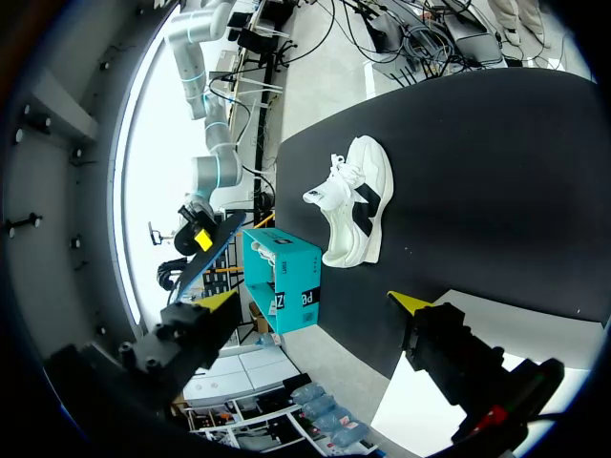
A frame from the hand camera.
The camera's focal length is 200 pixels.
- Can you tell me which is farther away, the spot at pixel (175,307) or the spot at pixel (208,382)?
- the spot at pixel (208,382)
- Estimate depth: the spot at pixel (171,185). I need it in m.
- 2.58 metres
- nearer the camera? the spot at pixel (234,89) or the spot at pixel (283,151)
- the spot at pixel (283,151)
